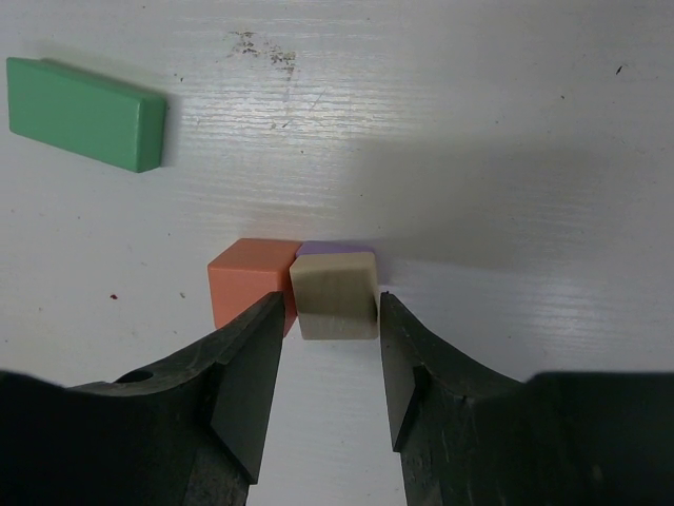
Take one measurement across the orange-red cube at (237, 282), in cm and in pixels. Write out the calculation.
True span: about 3.1 cm
Opposite edges: (208, 280), (290, 287)
Apparent span = sqrt((290 - 208)^2 + (287 - 280)^2) = 82 px
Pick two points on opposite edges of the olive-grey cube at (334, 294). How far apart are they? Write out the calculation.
True span: about 3.2 cm
Opposite edges: (333, 253), (336, 339)
Apparent span = sqrt((336 - 333)^2 + (339 - 253)^2) = 86 px
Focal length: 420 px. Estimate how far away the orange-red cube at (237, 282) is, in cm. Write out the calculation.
Distance = focal length * true span / apparent span = 420 * 3.1 / 82 = 15.9 cm
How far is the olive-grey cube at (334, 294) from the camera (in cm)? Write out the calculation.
Distance = focal length * true span / apparent span = 420 * 3.2 / 86 = 15.6 cm
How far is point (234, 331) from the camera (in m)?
0.10
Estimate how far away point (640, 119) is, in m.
0.14
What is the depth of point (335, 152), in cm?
15.9
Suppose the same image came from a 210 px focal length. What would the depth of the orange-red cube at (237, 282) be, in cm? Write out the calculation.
Distance = focal length * true span / apparent span = 210 * 3.1 / 82 = 7.9 cm
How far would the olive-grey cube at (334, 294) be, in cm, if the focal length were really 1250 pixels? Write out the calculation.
Distance = focal length * true span / apparent span = 1250 * 3.2 / 86 = 46.5 cm
